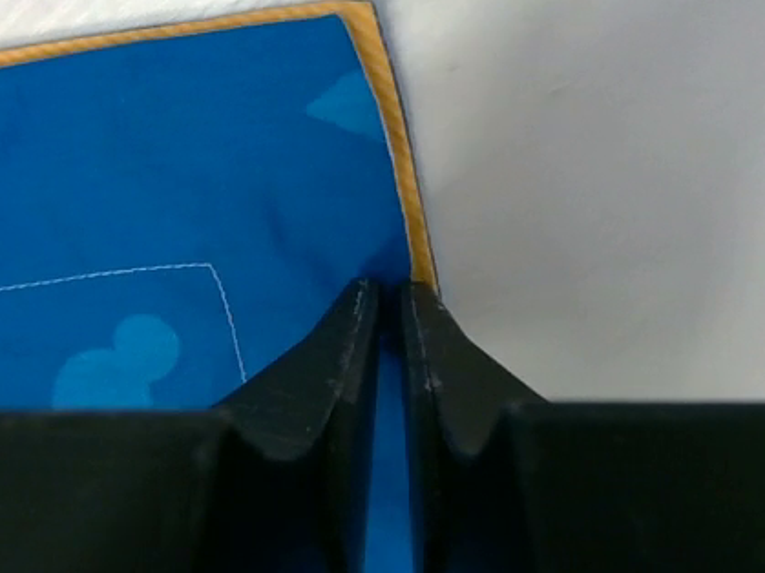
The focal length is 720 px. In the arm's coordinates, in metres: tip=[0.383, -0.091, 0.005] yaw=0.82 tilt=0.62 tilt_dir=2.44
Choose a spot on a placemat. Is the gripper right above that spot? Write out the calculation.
Placemat: at (84, 179)
Spot straight below the gripper: (388, 294)
Offset right in the image ≈ -0.058 m
Offset up in the image ≈ 0.027 m
Image right, in the arm's axes = (cos(yaw), sin(yaw)) = (cos(0.82), sin(0.82)) = (0.682, 0.731)
Image up, in the arm's axes = (-sin(yaw), cos(yaw)) = (-0.731, 0.682)
Move = offset right · image right + offset up · image up = -0.058 · (0.682, 0.731) + 0.027 · (-0.731, 0.682) = (-0.059, -0.024) m
Goal = tip + move = (0.383, -0.091) + (-0.059, -0.024) = (0.324, -0.115) m
Length of the move = √((-0.059)² + (-0.024)²) = 0.064 m
Lined up (within 0.02 m)? 0.064 ≥ 0.02, so no
